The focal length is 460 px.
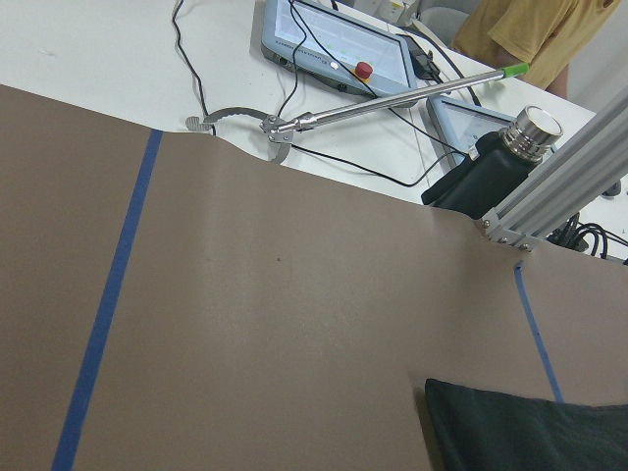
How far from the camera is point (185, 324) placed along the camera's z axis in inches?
12.68

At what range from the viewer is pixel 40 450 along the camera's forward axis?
0.812ft

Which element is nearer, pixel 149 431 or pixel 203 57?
pixel 149 431

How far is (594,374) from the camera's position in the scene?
0.462 meters

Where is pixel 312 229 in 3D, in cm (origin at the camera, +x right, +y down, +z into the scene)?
(-0.2, -0.8, 42.4)

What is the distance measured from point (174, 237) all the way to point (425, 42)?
2.922ft

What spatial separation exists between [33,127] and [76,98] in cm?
20.5

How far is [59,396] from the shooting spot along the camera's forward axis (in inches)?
10.47

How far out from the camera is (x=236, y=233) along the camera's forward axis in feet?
1.269

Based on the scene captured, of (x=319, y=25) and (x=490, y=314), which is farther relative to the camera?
(x=319, y=25)

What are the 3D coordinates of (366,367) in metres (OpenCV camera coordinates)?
(0.041, 0.102, 0.360)

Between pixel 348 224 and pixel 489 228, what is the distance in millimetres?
177

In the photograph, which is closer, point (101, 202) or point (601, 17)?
point (101, 202)

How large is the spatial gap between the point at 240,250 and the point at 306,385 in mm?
120

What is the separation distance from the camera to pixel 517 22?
1.219 m

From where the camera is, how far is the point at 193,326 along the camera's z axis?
0.324m

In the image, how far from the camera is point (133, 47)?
641 millimetres

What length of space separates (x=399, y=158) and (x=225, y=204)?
418mm

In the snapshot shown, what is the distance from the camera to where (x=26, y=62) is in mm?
549

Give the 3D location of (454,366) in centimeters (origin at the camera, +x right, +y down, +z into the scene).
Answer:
(12.2, 11.2, 39.6)

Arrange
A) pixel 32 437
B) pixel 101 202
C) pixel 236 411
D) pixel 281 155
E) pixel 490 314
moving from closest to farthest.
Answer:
1. pixel 32 437
2. pixel 236 411
3. pixel 101 202
4. pixel 490 314
5. pixel 281 155

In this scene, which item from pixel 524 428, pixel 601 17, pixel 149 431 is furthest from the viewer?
pixel 601 17

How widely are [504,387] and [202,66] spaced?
581 mm
